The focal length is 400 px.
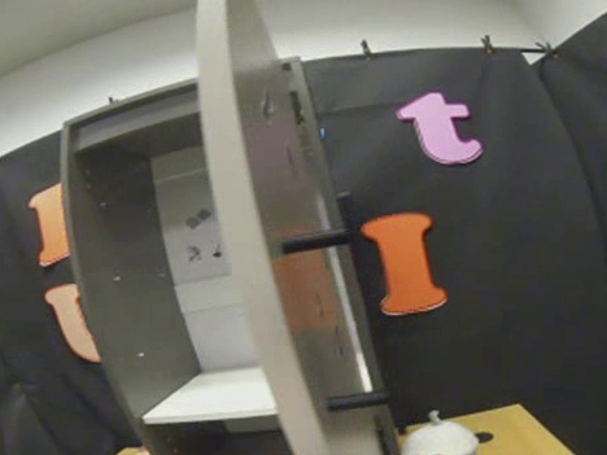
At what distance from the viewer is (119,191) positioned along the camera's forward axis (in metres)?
0.737

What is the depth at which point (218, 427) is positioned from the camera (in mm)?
827

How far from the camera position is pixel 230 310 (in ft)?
2.812

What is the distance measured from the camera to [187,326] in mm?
862

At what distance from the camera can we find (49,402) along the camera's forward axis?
0.828m

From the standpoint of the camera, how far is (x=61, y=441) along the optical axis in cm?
81.5
